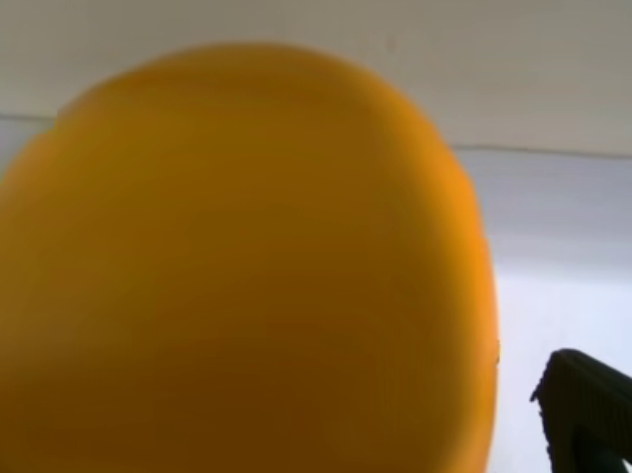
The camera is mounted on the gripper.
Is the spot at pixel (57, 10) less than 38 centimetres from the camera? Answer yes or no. Yes
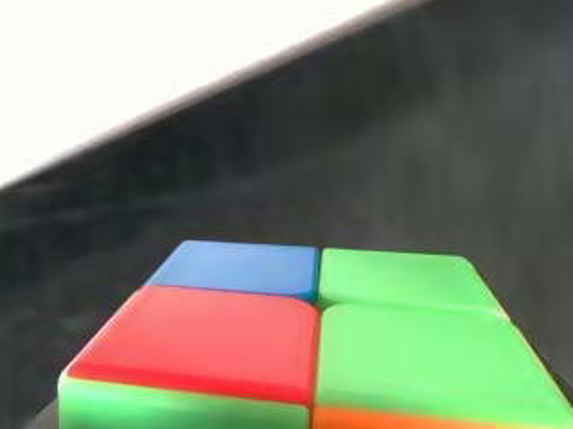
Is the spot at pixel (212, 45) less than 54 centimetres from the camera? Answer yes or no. Yes
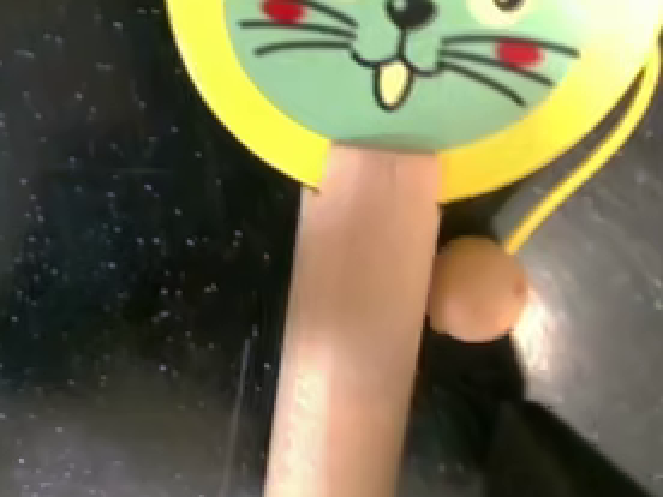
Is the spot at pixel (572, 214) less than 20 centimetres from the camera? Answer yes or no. Yes
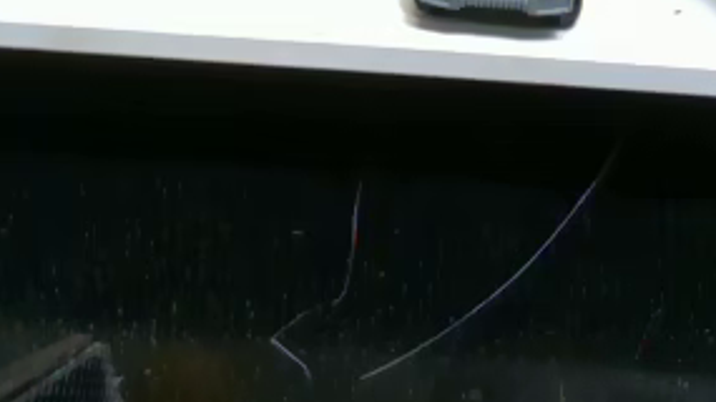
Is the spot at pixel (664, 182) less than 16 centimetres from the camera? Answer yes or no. No
